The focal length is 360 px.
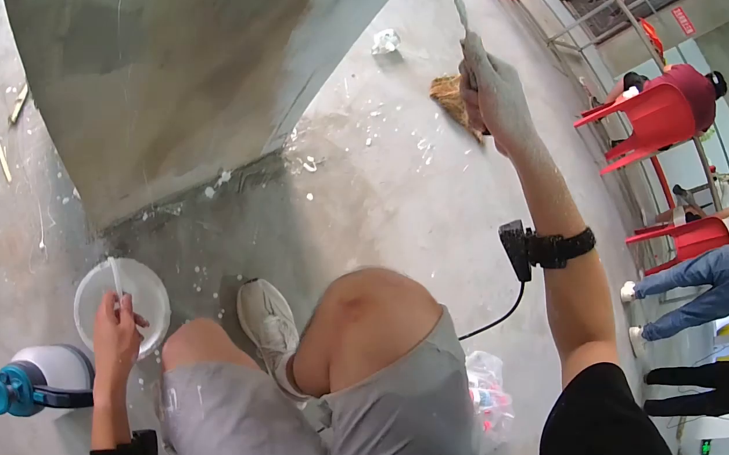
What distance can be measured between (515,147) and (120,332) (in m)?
0.508

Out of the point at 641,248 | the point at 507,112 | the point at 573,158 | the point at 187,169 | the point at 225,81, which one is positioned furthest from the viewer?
the point at 641,248

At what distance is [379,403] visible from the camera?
0.275m

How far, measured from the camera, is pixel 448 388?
0.288m

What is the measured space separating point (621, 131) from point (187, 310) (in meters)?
3.724

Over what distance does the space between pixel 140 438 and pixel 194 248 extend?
45.1 cm

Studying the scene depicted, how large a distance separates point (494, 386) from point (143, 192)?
1.051 meters

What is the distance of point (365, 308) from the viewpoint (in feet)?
0.927

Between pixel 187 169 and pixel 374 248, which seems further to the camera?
pixel 374 248

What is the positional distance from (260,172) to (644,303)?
301.7 centimetres

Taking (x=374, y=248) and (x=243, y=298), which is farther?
(x=374, y=248)

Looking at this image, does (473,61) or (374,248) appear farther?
(374,248)

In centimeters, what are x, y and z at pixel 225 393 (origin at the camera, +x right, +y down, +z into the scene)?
(-17.4, 20.6, 38.8)

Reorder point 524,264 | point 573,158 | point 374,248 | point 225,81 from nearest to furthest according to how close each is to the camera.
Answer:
1. point 524,264
2. point 225,81
3. point 374,248
4. point 573,158

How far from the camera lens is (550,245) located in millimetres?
346

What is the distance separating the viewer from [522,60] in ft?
6.494

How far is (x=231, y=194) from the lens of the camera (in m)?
0.796

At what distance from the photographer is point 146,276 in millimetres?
554

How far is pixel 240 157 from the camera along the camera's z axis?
0.780 m

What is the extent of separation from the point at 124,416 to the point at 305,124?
0.841 meters

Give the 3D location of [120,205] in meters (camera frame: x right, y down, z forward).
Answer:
(-0.472, -0.054, 0.578)

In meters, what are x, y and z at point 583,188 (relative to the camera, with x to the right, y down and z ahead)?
(1.395, -0.284, 1.965)

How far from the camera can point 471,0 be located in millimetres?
2028
